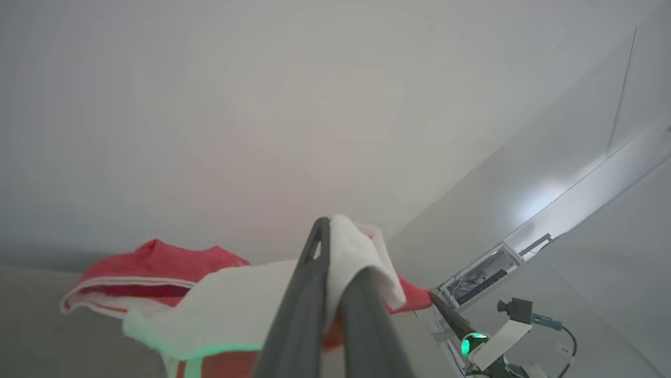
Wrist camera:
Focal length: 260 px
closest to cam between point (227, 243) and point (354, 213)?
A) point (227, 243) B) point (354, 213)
A
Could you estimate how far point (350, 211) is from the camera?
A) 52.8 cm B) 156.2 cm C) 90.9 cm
A
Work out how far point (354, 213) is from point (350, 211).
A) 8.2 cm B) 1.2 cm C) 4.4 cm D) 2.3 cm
B
